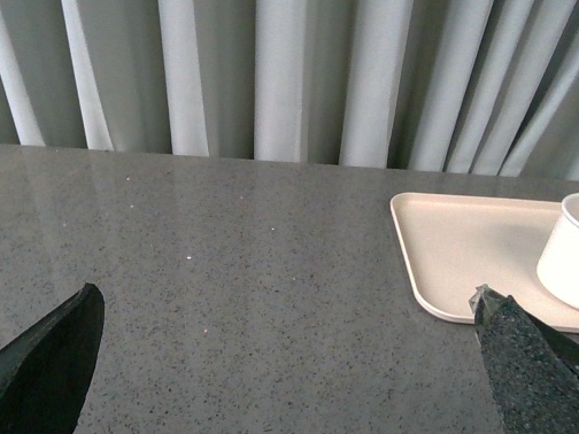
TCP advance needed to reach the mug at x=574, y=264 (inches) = 9.4
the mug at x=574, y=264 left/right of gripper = right
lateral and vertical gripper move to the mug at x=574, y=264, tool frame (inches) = right by 11.0, down by 6.8
